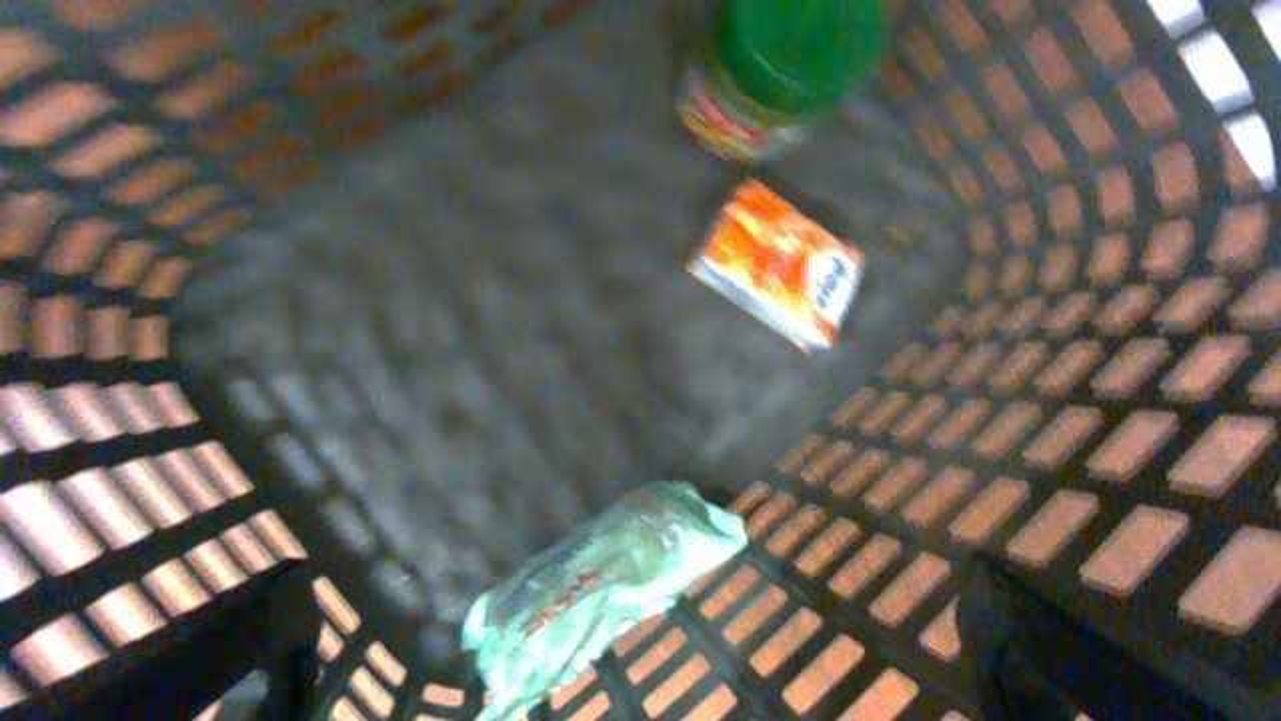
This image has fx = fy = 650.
1. Compare the depth of the green-lidded jar and the orange box. Which is farther?
That would be the orange box.
2. Could you tell me the width of the orange box?
My estimate is 55 mm.
3. distance camera the pale green pouch
Estimated at 250 mm.
4. What's the physical length of the orange box?
About 78 mm, I think.
